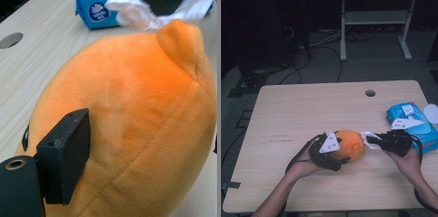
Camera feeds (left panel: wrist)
Relative to the camera, the plush toy at x=135, y=118 sits at a depth of 8.7 cm.
The range from the camera to point x=78, y=160 is 8.1 cm.
The distance separating the plush toy at x=135, y=118 and point x=130, y=38 is roughly 4.4 cm.
In camera coordinates, point x=79, y=103 has a depth of 9.9 cm.
Of the two, point x=72, y=185 and point x=63, y=51, the one nearest the camera is point x=72, y=185.
The real-world distance between point x=60, y=73 and point x=82, y=62 is approximately 1.5 cm.
